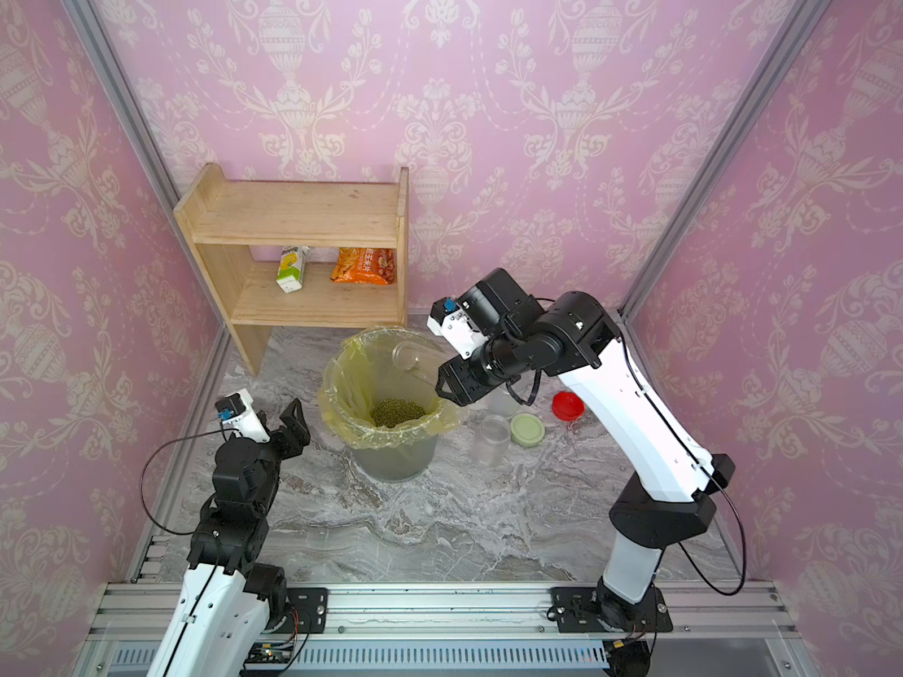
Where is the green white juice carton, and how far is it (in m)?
(290, 275), 0.943 m
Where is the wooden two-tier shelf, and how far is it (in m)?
(218, 215), 0.803 m
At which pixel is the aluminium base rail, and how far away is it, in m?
(394, 631), 0.744 m
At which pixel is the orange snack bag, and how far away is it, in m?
(354, 265), 0.970 m
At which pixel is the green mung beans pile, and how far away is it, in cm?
(389, 413), 97.5 cm
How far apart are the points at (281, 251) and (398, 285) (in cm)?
35.3
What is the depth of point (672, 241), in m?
1.035
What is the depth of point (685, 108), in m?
0.830
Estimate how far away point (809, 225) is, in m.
0.714
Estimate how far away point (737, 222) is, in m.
0.868
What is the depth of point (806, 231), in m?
0.721
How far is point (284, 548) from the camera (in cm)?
82.8
